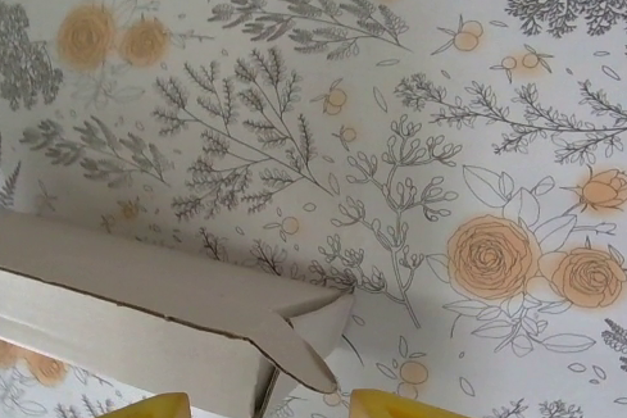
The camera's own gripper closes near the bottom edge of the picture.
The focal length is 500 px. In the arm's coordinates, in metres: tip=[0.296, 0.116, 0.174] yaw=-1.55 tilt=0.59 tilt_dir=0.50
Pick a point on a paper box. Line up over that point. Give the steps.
Paper box: pixel (159, 319)
Where the gripper would land: (301, 382)
Offset right in the picture ~ -0.037 m
Offset up in the picture ~ 0.015 m
Picture right, in the arm's axes = (cos(yaw), sin(yaw)) = (cos(-1.55), sin(-1.55)) = (0.021, -1.000)
Picture up, in the arm's axes = (-sin(yaw), cos(yaw)) = (1.000, 0.021)
Move = offset right * picture right + offset up * picture up = -0.037 * (0.021, -1.000) + 0.015 * (1.000, 0.021) = (0.014, 0.037) m
New position = tip + move = (0.296, 0.116) + (0.014, 0.037) = (0.310, 0.153) m
Length of the move = sqrt(0.014**2 + 0.037**2) = 0.040 m
Lined up to begin with (within 0.02 m)? 0.040 >= 0.02, so no
